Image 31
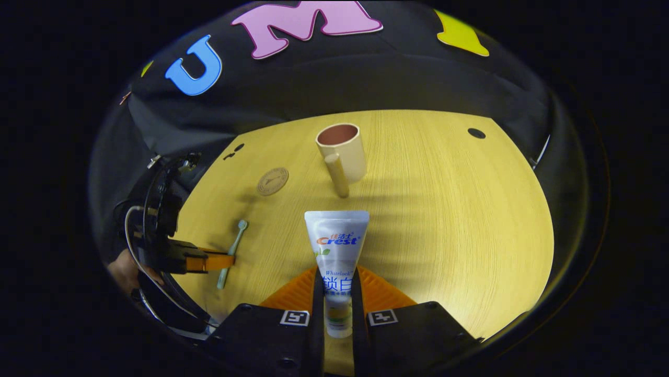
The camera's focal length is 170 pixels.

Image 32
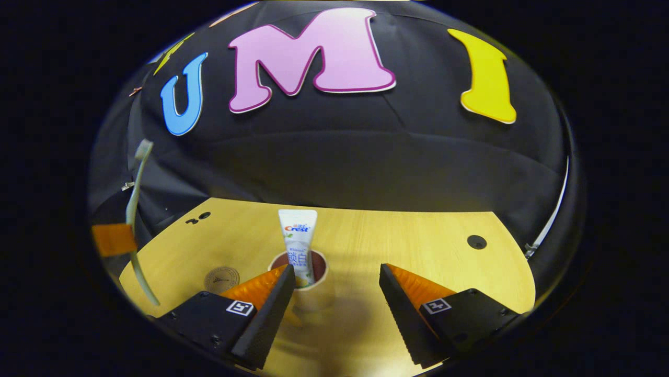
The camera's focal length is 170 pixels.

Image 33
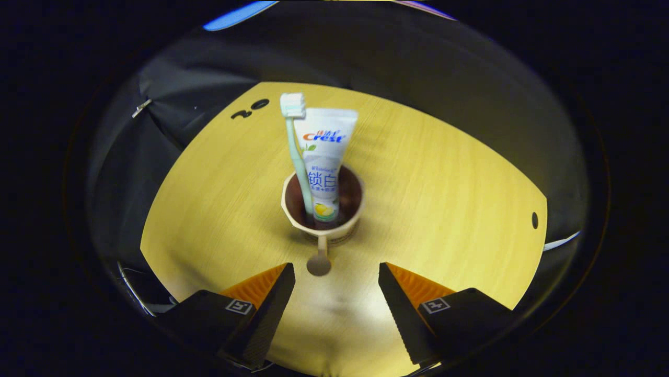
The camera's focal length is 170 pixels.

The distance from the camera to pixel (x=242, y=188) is 28 centimeters.
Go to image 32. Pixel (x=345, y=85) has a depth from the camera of 25 centimeters.
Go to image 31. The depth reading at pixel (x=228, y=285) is 25 centimeters.
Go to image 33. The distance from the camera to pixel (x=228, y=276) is 22 centimeters.
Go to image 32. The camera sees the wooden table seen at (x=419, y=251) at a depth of 29 centimeters.
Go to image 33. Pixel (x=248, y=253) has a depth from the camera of 23 centimeters.
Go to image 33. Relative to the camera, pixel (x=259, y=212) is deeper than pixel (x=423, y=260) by 4 centimeters.
